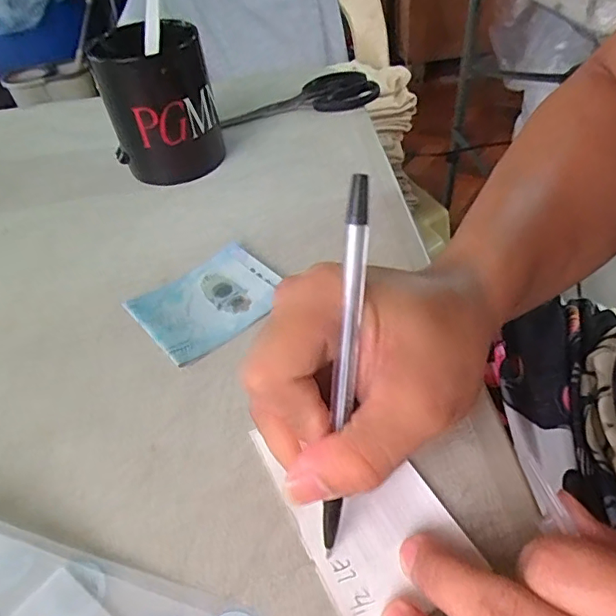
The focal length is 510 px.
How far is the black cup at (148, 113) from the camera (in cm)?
39.9
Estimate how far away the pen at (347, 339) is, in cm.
18.5
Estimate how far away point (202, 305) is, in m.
0.305
